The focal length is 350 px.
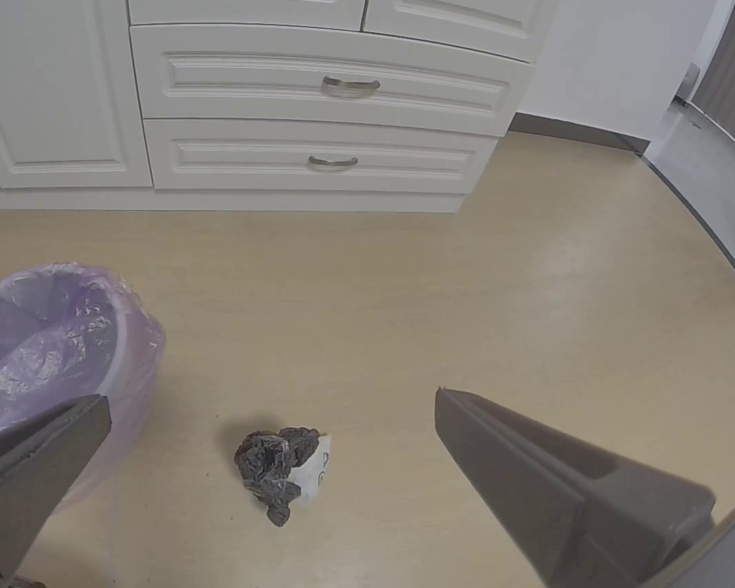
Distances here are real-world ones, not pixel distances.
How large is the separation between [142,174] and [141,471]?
1.917 feet

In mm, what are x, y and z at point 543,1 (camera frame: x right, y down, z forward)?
(386, -530, 540)

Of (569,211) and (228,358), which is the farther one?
(569,211)

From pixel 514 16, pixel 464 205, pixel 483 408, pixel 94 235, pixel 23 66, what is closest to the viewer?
pixel 483 408

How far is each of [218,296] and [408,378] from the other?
39.6 centimetres

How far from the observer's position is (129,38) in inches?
15.42

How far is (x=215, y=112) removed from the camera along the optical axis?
0.56m

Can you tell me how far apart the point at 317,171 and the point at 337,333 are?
35.2cm

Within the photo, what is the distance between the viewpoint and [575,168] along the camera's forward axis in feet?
4.74

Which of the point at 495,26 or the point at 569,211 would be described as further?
the point at 569,211

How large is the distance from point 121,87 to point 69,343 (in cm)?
47.2

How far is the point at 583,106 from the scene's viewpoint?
149.1 centimetres

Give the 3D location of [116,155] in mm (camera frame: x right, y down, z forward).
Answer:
(-507, -274, 566)

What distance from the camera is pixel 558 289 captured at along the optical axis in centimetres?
94.8

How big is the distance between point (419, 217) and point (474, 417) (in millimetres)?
912

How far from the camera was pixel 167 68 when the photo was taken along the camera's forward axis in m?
0.46

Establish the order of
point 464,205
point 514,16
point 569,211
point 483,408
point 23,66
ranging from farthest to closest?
point 569,211 > point 464,205 > point 514,16 > point 23,66 > point 483,408

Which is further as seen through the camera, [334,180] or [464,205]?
[464,205]

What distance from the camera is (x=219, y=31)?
0.44 metres

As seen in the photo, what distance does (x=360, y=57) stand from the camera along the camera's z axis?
21.65 inches

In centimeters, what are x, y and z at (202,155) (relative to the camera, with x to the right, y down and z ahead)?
(-33.1, -28.0, 63.3)

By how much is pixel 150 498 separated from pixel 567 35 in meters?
1.91

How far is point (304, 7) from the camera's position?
1.483ft
